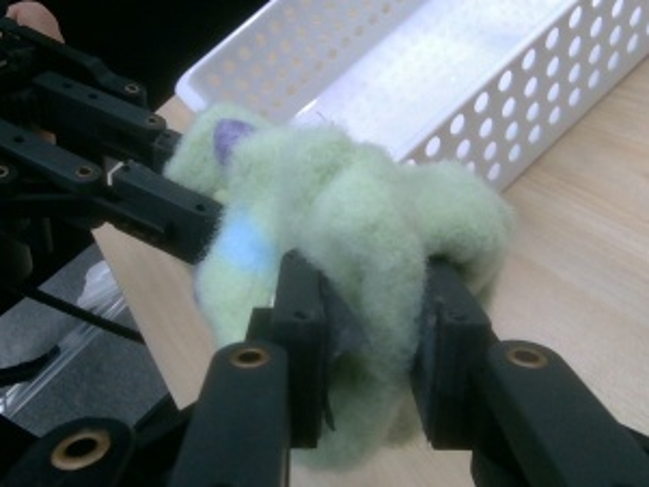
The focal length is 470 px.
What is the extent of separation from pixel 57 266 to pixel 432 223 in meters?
1.428

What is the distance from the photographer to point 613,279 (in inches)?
8.27

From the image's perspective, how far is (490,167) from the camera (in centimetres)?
23.8

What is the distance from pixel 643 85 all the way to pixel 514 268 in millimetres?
133

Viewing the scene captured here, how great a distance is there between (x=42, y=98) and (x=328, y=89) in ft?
0.846

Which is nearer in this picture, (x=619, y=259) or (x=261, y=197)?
(x=261, y=197)

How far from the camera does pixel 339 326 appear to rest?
86mm

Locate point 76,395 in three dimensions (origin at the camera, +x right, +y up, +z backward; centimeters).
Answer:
(-63.3, -38.8, -117.3)

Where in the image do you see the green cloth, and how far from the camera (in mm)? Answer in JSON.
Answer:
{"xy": [367, 223], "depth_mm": 81}

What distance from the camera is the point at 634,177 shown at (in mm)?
233

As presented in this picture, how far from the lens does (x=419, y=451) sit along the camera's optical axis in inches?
7.97

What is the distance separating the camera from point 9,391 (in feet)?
4.229

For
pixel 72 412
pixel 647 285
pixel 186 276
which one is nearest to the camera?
pixel 647 285

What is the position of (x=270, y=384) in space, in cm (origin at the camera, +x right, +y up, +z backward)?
(-0.7, -1.9, -6.2)

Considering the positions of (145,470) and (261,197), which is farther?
(261,197)

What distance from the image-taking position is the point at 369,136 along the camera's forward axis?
336 mm

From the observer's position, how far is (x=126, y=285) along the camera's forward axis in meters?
0.361

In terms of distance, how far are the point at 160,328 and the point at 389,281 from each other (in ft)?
0.885
